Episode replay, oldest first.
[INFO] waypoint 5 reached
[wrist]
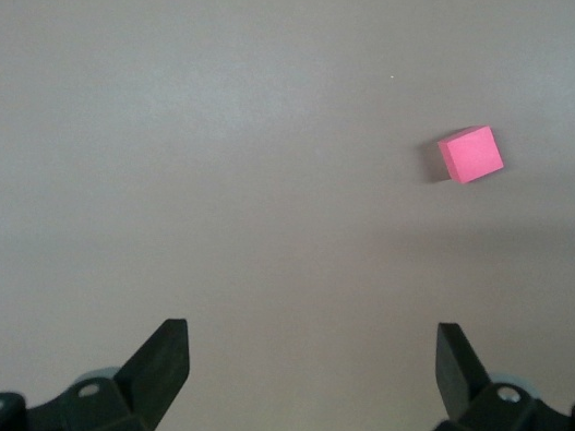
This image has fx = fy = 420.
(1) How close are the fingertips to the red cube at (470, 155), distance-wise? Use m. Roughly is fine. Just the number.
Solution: 0.44
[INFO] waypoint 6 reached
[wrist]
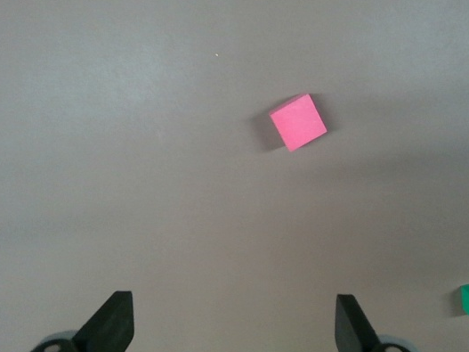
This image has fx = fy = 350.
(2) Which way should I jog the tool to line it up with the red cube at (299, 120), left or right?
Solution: right
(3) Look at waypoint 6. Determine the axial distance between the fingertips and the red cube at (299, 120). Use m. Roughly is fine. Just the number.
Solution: 0.32
